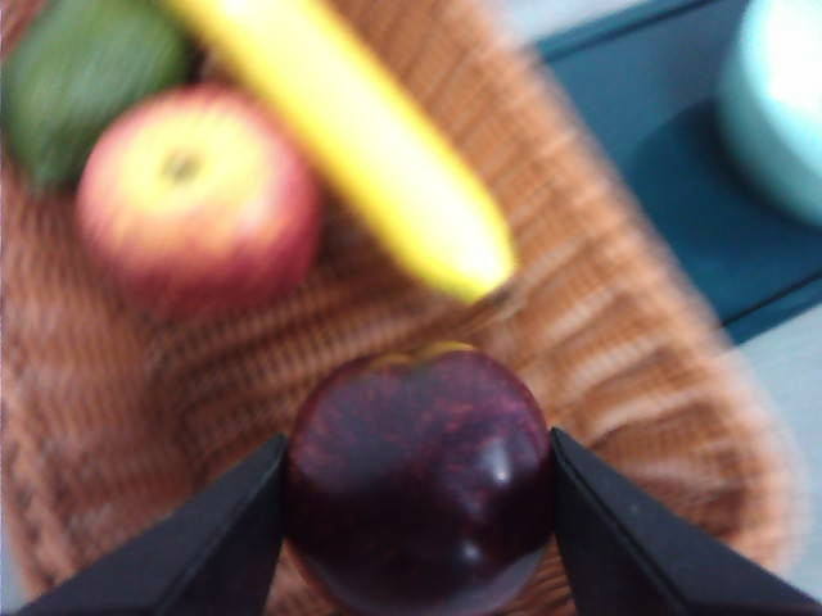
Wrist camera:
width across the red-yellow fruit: 69mm
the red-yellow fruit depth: 162mm
